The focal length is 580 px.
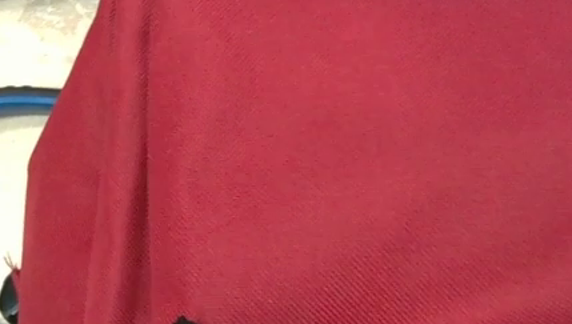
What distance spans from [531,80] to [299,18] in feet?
0.229

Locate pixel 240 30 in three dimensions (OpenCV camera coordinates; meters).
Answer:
(-0.014, -0.039, 0.179)

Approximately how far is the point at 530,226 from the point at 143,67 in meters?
0.126

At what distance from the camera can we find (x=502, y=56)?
0.185 m

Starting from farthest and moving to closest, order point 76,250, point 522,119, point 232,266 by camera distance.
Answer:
point 76,250
point 522,119
point 232,266

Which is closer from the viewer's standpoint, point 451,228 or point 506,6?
point 451,228

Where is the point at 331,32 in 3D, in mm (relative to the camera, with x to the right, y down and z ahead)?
(12, -37, 179)

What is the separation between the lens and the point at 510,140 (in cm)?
17.5

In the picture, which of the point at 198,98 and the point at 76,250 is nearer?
the point at 198,98

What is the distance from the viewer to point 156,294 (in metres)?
0.160

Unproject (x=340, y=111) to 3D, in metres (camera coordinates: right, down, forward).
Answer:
(0.015, -0.014, 0.171)

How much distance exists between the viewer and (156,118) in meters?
0.175

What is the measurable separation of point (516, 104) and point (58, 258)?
0.162 meters

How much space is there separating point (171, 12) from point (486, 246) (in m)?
0.115

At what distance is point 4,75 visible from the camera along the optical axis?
267mm

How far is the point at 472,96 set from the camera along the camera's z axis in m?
0.179

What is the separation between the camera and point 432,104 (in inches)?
6.94

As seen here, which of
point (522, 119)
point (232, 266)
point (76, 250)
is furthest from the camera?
point (76, 250)

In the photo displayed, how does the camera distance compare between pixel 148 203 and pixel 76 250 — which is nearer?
pixel 148 203

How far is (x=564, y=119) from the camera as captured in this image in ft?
0.588

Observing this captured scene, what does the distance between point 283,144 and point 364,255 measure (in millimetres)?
38

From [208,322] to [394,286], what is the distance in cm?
5.1

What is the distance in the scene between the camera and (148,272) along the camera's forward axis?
0.574 ft
